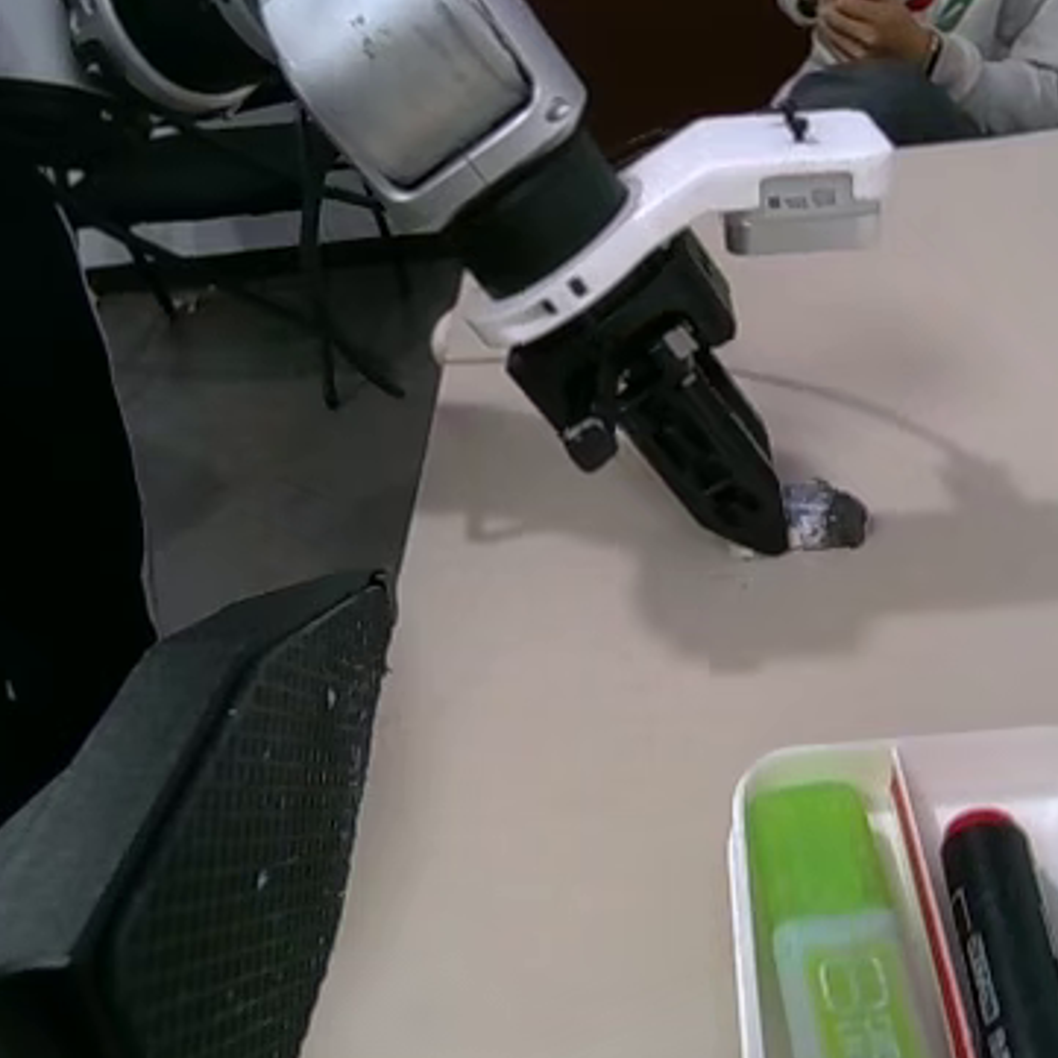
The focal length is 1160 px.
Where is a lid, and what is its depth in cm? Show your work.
Pixel: (816, 866)
Edges: (752, 862), (871, 840)
Size in the image = sqrt((871 - 752)**2 + (862 - 840)**2) = 121 px
True size ~ 2.5 cm
Distance = focal length * true size / size in the image = 1160 * 2.5 / 121 = 24.0 cm
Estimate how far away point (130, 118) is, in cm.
33.9
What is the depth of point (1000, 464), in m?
0.406
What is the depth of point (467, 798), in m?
0.292
